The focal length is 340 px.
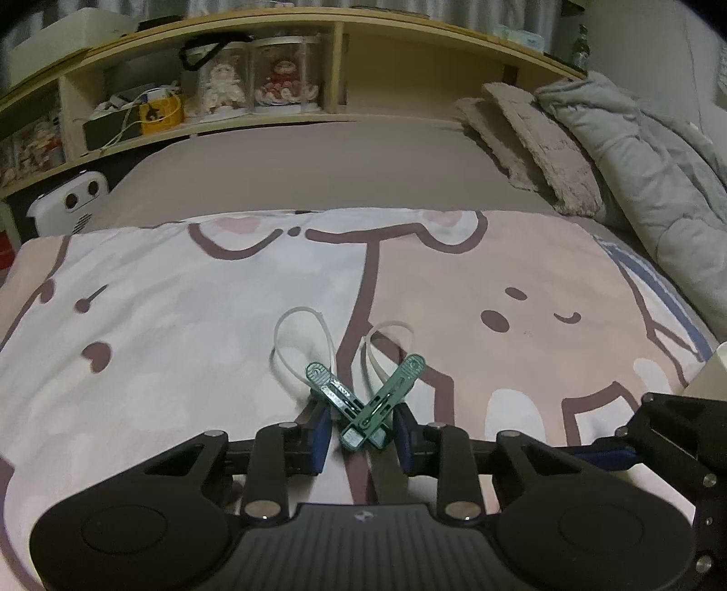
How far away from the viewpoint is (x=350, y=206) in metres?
0.382

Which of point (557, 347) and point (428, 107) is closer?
point (557, 347)

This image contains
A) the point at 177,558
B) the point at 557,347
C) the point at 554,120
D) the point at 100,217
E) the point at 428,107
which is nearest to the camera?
the point at 177,558

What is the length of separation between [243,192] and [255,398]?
12.65 inches

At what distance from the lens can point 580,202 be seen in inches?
19.66

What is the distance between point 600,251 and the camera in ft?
1.083

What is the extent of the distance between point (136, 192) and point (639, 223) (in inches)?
32.61

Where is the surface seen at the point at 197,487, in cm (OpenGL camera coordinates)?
(-3.8, -3.6, -6.5)

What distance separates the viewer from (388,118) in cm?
72.4

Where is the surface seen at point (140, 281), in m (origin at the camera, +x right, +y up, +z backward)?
(-0.176, 0.040, -0.224)

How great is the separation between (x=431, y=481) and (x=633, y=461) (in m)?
0.107

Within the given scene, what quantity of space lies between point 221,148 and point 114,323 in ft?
1.611

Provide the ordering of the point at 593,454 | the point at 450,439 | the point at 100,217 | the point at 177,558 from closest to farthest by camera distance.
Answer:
the point at 177,558
the point at 450,439
the point at 593,454
the point at 100,217

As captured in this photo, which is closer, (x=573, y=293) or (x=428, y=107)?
(x=573, y=293)

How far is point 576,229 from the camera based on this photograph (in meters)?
0.359

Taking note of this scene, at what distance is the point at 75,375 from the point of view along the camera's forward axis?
0.520 feet

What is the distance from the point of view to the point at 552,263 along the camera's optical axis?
30.8 centimetres

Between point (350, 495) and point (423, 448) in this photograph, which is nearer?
point (423, 448)

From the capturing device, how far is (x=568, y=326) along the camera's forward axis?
0.249m

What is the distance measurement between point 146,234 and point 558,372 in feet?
1.193

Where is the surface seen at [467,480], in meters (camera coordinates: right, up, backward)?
(0.025, -0.035, -0.072)

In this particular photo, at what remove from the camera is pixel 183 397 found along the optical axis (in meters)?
0.168
